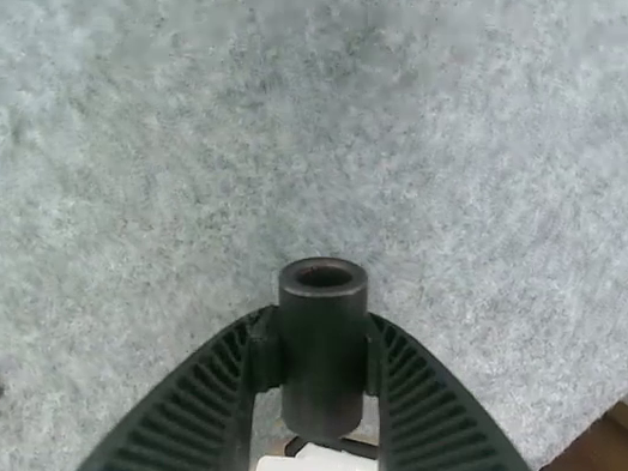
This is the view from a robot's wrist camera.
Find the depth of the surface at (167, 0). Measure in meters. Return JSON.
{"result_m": 0.239}

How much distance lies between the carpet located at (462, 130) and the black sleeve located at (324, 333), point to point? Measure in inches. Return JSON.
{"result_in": 6.0}

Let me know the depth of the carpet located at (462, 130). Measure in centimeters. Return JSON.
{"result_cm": 23.8}

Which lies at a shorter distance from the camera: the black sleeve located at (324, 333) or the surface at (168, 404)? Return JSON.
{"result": "surface at (168, 404)"}

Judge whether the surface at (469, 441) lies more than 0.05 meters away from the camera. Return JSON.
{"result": true}

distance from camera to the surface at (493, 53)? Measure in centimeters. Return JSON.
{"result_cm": 23.5}

